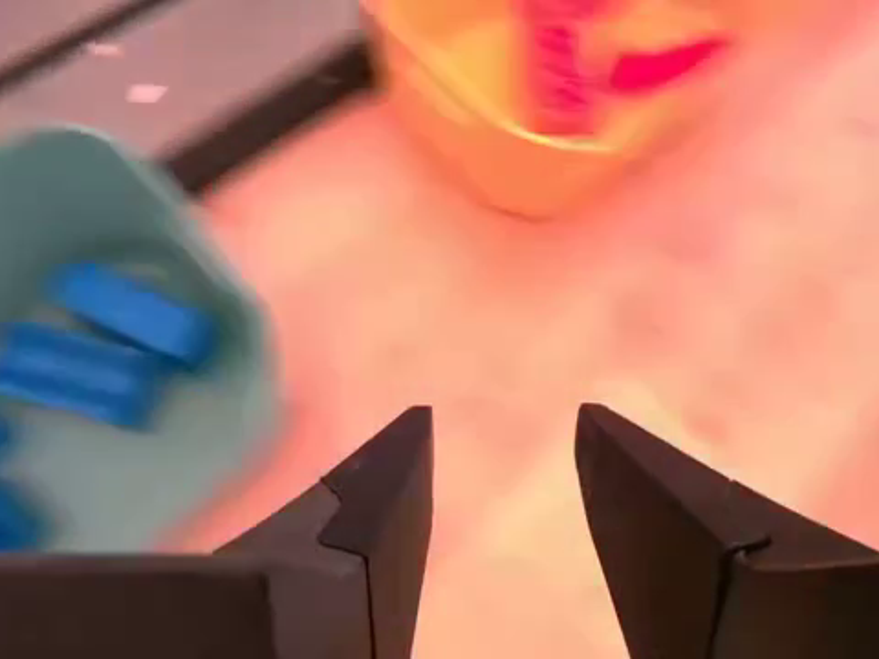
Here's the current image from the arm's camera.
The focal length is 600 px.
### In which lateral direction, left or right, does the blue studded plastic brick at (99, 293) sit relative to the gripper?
left

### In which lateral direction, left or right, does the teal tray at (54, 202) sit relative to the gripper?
left

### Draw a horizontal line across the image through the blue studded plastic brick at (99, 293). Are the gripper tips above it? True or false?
false

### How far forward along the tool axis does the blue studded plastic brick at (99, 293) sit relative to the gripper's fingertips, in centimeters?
14.1

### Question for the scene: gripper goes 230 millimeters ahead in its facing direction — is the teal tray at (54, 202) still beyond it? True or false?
false

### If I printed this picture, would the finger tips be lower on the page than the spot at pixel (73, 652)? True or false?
false

